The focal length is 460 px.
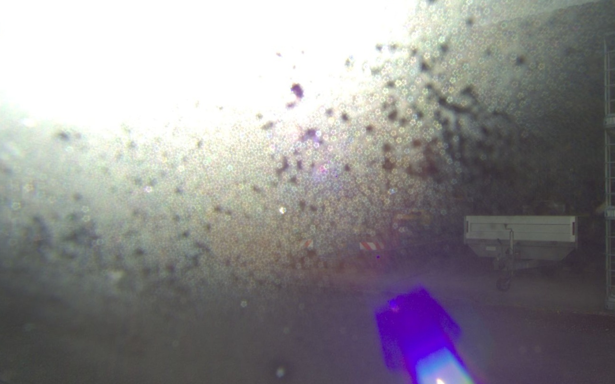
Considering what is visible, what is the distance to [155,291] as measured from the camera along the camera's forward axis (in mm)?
8319

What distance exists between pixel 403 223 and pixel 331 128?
9.58m

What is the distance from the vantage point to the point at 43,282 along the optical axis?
948 centimetres

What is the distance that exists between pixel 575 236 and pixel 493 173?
41.1 ft

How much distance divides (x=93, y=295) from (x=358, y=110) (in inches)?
457

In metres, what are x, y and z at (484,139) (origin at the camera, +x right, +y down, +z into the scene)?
(7.96, -2.25, 20.27)

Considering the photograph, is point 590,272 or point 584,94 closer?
point 590,272

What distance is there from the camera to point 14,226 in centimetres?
1685

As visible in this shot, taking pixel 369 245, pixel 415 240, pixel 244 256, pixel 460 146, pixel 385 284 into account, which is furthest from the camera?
pixel 460 146

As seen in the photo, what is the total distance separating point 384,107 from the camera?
16643 millimetres

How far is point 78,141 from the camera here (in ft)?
88.7

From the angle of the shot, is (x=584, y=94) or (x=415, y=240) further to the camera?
(x=584, y=94)

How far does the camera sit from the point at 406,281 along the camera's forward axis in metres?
8.34

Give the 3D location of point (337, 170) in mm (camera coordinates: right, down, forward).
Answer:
(786, -531, 11903)

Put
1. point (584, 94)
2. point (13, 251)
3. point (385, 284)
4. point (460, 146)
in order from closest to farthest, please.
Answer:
point (385, 284), point (584, 94), point (13, 251), point (460, 146)

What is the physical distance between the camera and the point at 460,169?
69.6 feet

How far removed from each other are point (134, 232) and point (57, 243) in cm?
212

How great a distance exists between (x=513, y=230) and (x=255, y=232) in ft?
18.9

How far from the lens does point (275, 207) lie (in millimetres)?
10428

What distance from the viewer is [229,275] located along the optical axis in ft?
31.2

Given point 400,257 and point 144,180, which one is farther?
point 144,180

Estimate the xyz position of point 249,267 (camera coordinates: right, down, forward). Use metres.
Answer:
(-1.30, 1.66, 10.73)

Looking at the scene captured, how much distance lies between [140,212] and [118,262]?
25.8 feet
